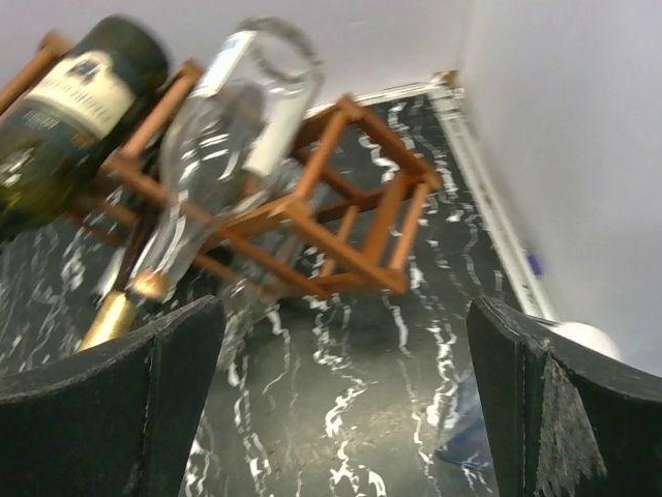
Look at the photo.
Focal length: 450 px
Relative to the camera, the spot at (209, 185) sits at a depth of 36 centimetres.
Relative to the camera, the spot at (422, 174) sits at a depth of 42 centimetres.
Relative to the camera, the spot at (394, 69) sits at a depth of 69 centimetres.
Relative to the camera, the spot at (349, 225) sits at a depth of 49 centimetres.
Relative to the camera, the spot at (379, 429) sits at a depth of 47 centimetres.
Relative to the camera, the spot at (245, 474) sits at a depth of 47 centimetres.
